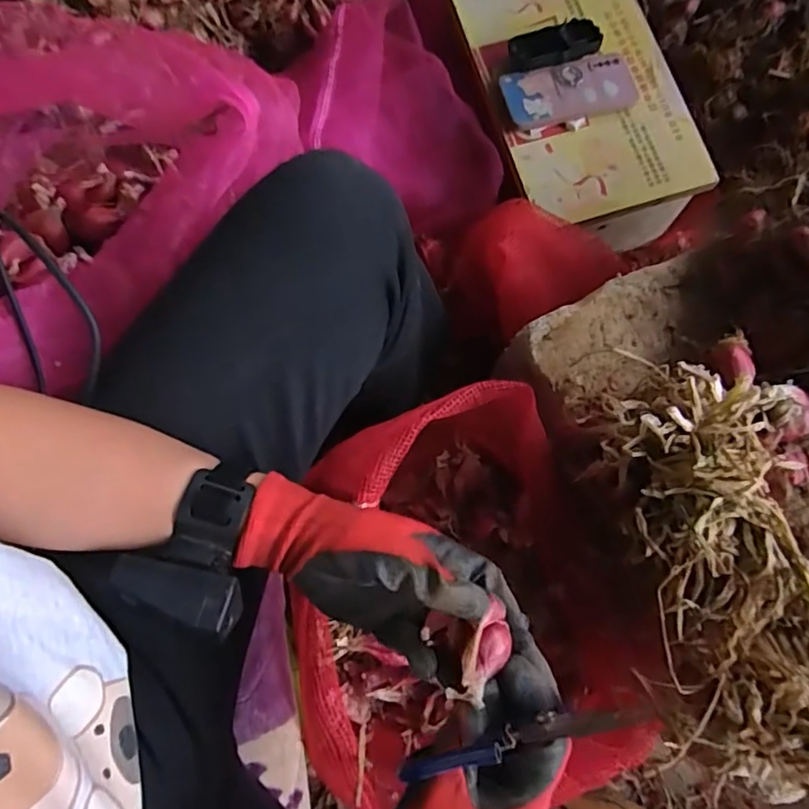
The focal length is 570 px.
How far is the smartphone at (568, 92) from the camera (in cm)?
70.0
